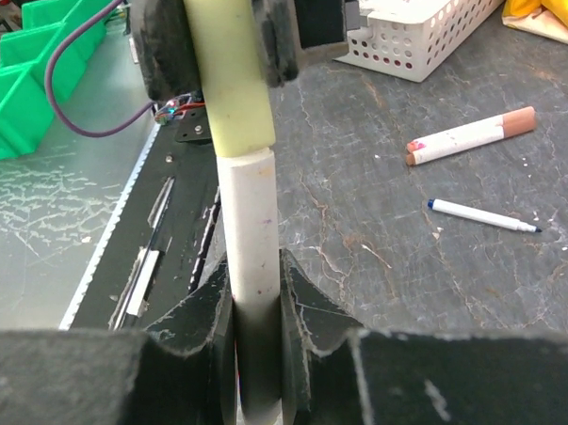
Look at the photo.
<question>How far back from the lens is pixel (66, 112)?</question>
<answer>0.635 m</answer>
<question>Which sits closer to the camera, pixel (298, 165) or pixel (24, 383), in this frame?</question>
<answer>pixel (24, 383)</answer>
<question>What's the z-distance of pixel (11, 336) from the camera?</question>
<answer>0.034 m</answer>
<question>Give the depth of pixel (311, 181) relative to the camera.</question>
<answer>0.422 m</answer>
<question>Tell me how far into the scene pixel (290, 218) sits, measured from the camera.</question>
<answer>0.398 m</answer>
